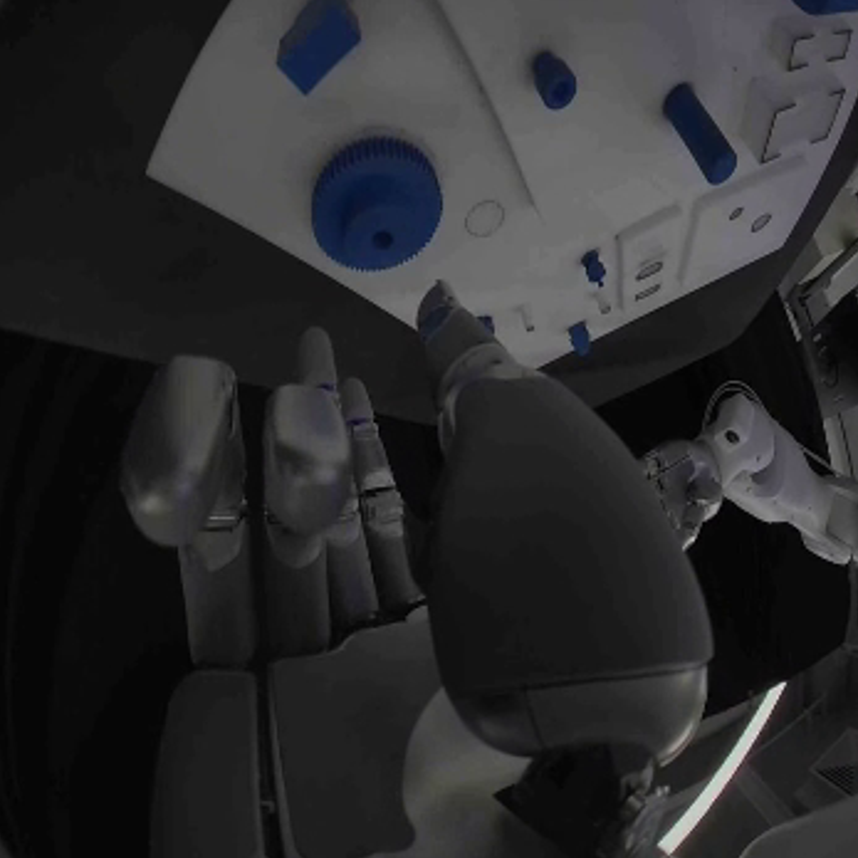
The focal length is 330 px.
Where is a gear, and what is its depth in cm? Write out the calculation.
Location: (374, 203)
Opposite edges: (377, 137), (377, 270)
Apparent span = 270 - 137 = 133 px
Actual span ≈ 5.1 cm
Distance from the camera = focal length × actual span / apparent span = 330 × 5.1 / 133 = 12.7 cm
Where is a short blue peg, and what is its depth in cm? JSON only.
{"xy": [552, 75], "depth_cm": 8.1}
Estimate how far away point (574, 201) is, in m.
0.15
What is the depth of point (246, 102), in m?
0.08
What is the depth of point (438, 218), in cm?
14.8
